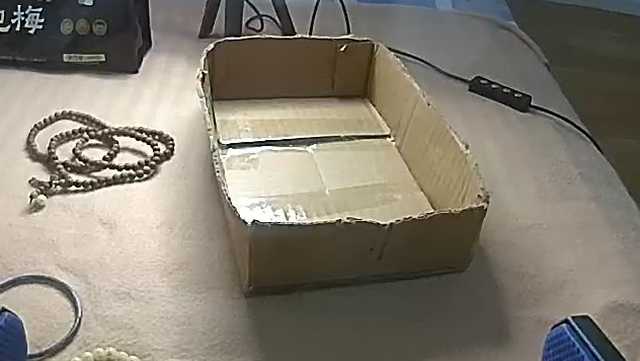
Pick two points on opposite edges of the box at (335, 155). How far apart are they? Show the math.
Real size: about 19.7 cm
Edge pixels: (214, 169), (461, 141)
Size in pixels = sqrt((461 - 214)^2 + (169 - 141)^2) = 249 px
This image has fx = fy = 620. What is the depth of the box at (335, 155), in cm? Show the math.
Distance from the camera = focal length * real size / size in pixels = 620 * 19.7 / 249 = 49.1 cm
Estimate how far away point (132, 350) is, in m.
0.36
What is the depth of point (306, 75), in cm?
60.4
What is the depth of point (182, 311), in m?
0.38
